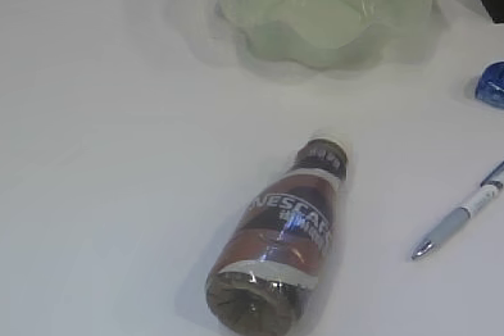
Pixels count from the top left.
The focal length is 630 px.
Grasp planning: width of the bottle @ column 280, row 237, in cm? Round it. Roughly 5 centimetres.
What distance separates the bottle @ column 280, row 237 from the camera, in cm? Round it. Roughly 35 centimetres.
